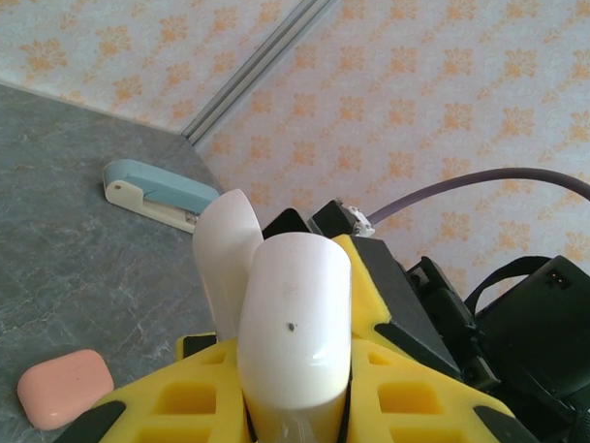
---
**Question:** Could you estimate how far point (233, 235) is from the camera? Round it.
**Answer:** 4 in

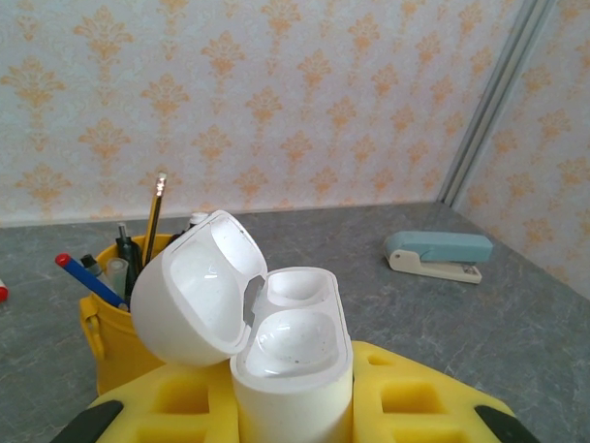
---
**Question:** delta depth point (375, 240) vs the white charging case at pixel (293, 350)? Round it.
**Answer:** 22 in

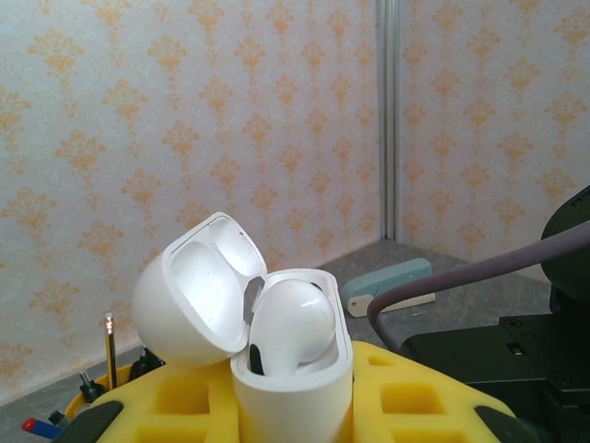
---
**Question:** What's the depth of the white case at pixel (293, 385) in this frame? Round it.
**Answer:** 2 in

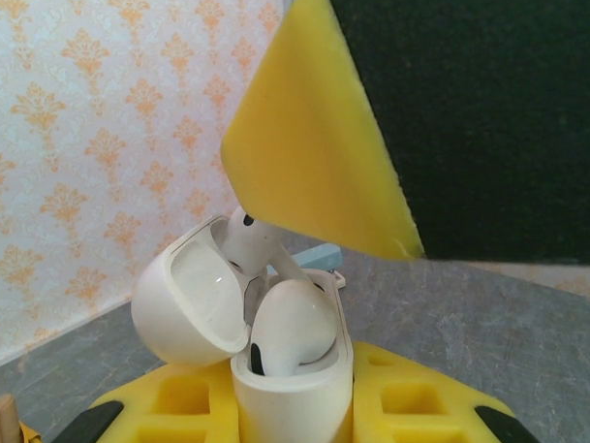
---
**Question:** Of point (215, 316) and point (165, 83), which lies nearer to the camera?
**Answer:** point (215, 316)

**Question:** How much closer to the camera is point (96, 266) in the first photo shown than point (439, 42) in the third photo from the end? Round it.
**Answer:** 11 in

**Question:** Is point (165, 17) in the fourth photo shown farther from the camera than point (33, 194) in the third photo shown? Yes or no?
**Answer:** yes

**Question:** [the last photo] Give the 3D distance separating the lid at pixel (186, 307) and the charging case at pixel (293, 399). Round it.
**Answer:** 1 in

